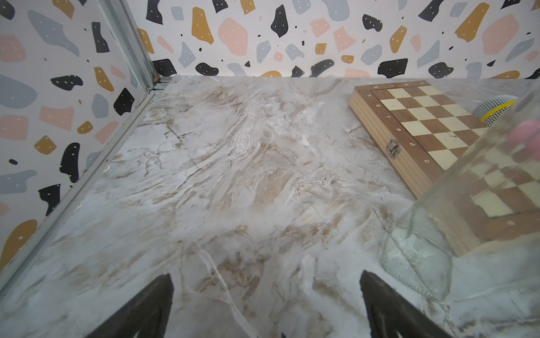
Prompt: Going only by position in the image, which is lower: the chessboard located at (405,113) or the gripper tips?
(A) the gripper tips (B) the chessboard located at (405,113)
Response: (A)

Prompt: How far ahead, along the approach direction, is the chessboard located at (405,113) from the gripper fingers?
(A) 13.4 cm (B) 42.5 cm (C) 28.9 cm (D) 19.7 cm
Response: (D)

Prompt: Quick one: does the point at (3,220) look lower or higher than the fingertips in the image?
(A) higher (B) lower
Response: (A)

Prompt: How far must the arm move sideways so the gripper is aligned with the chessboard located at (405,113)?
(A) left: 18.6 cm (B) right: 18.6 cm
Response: (B)

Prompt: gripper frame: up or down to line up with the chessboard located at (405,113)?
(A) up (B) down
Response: (A)

